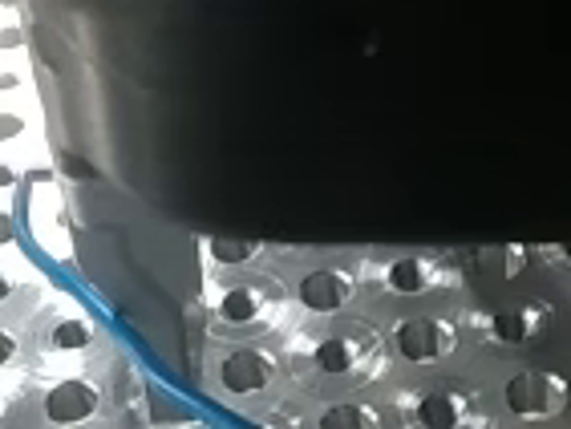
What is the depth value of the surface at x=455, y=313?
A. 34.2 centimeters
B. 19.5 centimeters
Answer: B. 19.5 centimeters
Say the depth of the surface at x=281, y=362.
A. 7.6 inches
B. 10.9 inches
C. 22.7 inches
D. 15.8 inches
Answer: A. 7.6 inches
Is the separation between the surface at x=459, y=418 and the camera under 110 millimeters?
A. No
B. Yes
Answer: A. No
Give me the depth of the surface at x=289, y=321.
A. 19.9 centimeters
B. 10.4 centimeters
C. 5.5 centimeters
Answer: A. 19.9 centimeters
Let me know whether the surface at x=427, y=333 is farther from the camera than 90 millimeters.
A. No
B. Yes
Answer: B. Yes
